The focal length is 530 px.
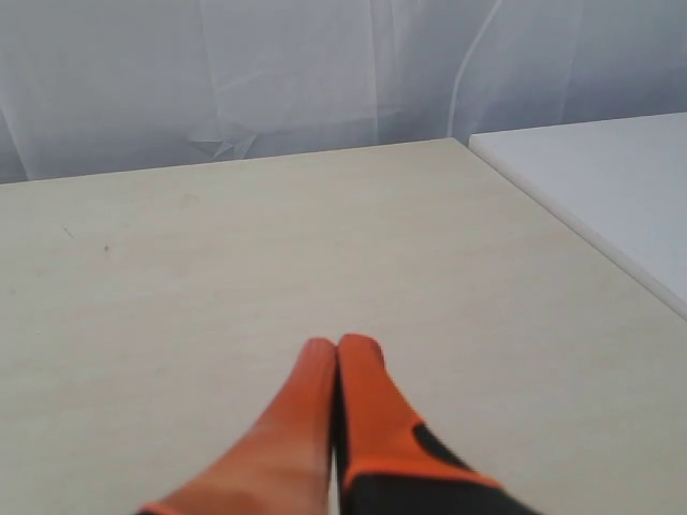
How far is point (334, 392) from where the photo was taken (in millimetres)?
93

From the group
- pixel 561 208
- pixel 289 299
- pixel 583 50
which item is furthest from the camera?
pixel 583 50

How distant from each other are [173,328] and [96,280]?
102 mm

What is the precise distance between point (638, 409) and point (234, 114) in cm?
55.8

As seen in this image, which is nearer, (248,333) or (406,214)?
(248,333)

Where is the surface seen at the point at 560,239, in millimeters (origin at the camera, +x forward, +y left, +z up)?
(515, -212, -4)

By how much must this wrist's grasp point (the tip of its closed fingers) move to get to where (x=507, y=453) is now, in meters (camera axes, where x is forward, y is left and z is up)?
(0.193, -0.098, -0.096)

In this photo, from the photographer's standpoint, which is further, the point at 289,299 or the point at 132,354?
the point at 289,299

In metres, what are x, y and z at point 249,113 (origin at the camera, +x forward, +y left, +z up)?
(0.703, 0.122, 0.162)

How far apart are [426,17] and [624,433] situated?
55.4cm

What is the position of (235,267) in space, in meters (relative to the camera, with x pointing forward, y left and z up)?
(0.473, 0.095, -0.029)

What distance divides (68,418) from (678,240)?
20.55 inches

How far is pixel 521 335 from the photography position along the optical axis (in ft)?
1.312

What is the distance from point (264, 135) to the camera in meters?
0.725

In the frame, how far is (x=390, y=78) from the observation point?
72.7cm

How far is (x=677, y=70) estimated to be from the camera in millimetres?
838

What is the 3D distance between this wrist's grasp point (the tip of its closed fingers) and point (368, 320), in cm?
29.5

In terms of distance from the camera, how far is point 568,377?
0.365 metres

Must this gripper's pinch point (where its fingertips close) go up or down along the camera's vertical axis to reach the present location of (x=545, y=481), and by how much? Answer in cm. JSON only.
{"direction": "down", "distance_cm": 10.6}

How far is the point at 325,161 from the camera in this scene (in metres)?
0.669

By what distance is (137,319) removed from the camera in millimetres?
414

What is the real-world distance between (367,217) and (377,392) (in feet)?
1.515

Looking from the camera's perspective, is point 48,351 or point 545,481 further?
point 48,351

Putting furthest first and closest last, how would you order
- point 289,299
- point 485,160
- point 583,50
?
point 583,50, point 485,160, point 289,299

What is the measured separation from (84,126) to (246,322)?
40.5cm

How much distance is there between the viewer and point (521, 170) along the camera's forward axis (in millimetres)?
631

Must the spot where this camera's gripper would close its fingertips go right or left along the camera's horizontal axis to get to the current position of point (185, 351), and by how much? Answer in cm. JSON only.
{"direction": "left", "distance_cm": 11.3}
